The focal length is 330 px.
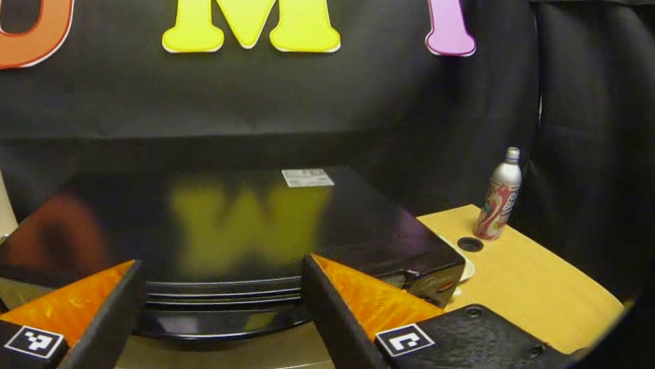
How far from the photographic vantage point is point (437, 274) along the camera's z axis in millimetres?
192

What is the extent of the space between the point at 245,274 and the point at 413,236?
0.388ft

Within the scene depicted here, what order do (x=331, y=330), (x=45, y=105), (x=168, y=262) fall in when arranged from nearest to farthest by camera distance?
(x=331, y=330) < (x=168, y=262) < (x=45, y=105)

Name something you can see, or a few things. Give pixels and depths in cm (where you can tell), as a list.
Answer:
- small black disc (469,243): 52.0 cm
- black electric oven (222,234): 20.3 cm
- spray bottle (497,195): 49.6 cm
- wooden table (546,295)

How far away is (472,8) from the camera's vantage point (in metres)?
0.646

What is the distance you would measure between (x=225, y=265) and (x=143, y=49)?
44.6 cm

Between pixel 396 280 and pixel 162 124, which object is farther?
pixel 162 124

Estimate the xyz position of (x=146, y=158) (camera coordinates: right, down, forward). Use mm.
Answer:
(-289, -41, 459)

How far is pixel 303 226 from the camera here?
0.226 metres

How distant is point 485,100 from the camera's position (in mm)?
733

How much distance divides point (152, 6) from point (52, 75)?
22.1cm

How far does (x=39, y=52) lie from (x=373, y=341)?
1.975 ft

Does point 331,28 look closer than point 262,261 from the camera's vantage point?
No

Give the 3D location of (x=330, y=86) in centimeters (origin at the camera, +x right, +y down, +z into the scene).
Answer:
(1.1, -19.6, 56.1)

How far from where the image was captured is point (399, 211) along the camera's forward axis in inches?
10.21

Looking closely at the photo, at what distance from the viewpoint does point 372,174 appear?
649mm

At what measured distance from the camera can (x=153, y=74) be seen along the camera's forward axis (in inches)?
16.92

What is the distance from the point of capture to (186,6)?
0.424 meters
